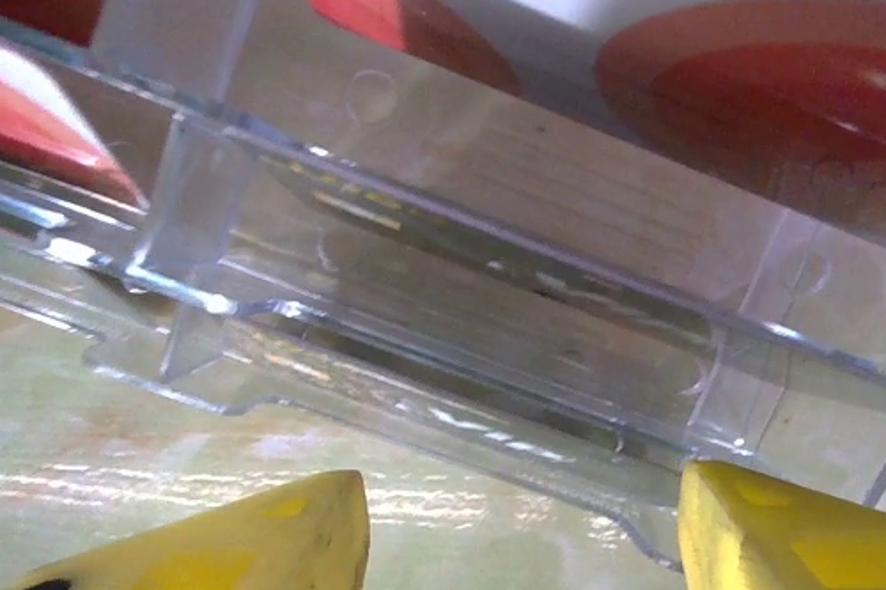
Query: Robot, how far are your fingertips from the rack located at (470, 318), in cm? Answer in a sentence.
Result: The fingertips are 4.8 centimetres from the rack located at (470, 318).
